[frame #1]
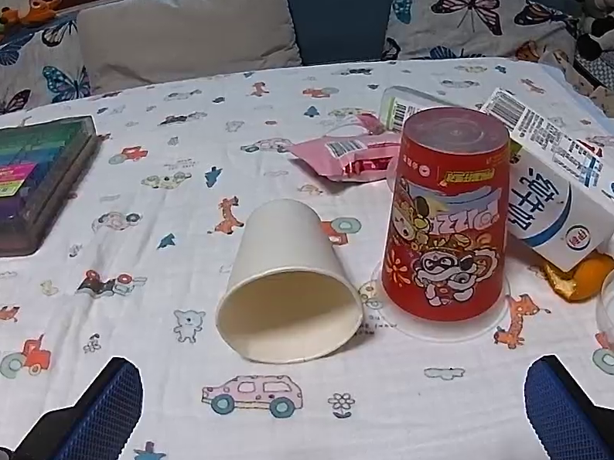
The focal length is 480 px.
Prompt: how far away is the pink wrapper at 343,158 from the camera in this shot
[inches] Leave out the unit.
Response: 15.3

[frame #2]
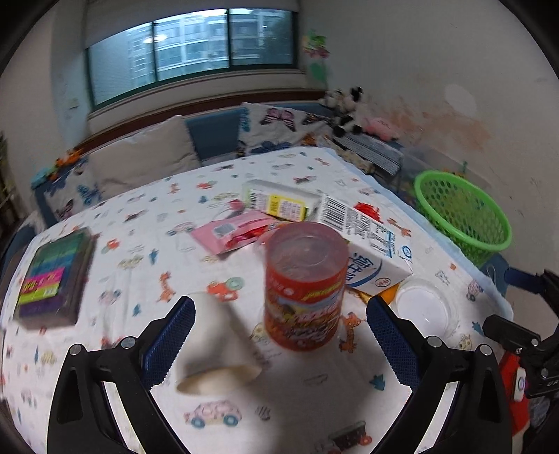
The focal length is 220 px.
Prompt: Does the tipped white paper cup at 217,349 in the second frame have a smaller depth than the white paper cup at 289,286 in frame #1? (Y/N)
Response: Y

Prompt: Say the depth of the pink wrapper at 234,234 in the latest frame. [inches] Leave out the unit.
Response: 11.2

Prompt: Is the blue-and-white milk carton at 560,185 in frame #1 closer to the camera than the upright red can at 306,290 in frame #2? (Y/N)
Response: N

